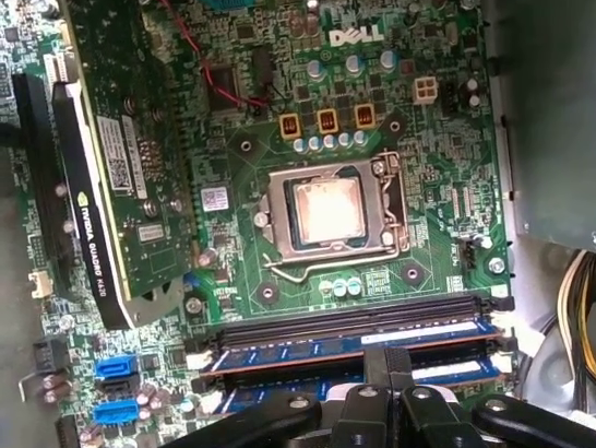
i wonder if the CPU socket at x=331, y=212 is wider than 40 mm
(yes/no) Yes.
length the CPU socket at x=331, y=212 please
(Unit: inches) The true length of the CPU socket at x=331, y=212, not its pixel size, is 2.9 in.
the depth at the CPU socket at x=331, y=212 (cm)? The estimated depth of the CPU socket at x=331, y=212 from the camera is 21.5 cm.
